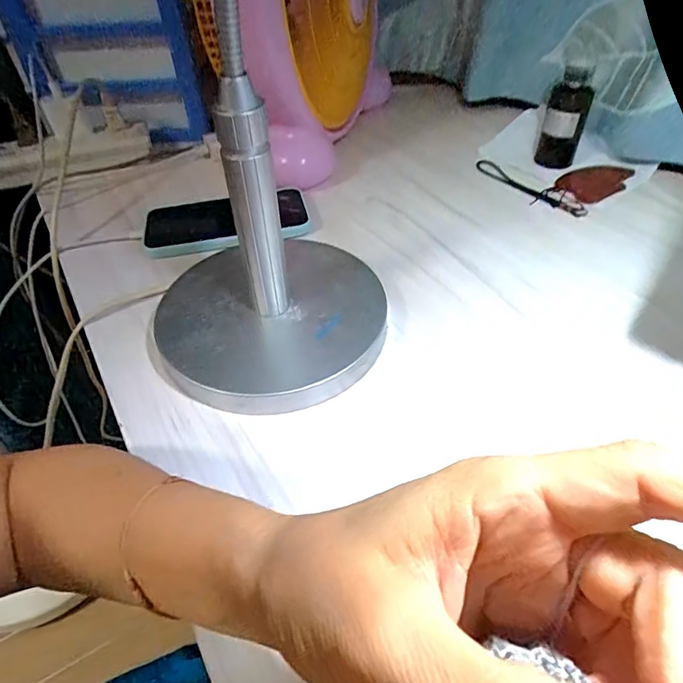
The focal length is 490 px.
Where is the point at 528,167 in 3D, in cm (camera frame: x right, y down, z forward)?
(22.6, -21.1, 59.0)

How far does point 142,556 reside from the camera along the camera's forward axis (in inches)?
7.40

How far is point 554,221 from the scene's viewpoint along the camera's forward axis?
1.620 feet

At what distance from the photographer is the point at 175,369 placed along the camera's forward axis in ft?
1.12

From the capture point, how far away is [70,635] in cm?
95.3

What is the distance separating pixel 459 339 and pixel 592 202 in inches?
10.16

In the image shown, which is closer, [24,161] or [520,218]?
[520,218]

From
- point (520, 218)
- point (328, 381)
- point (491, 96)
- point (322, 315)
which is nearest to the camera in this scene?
point (328, 381)

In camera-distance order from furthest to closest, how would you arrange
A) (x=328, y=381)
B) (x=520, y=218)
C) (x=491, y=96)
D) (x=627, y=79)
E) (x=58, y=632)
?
(x=58, y=632)
(x=491, y=96)
(x=627, y=79)
(x=520, y=218)
(x=328, y=381)

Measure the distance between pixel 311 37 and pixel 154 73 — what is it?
11.13 inches

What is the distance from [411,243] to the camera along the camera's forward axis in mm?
467

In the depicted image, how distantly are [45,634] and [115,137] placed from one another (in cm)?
94.8

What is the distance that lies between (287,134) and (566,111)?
1.002 feet

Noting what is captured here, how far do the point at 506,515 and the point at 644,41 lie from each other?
611 millimetres

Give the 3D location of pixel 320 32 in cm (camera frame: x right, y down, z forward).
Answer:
(-2.1, -32.2, 50.7)

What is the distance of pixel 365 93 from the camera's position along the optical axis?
680 millimetres

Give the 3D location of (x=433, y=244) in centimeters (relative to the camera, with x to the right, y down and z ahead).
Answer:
(8.8, -9.3, 46.5)

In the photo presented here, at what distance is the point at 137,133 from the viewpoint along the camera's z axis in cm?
61.4

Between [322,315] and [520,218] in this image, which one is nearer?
[322,315]

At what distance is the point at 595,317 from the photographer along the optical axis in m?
0.39

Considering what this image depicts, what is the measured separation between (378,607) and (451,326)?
0.31m

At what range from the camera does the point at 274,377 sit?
0.32 meters

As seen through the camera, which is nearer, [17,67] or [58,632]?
[17,67]
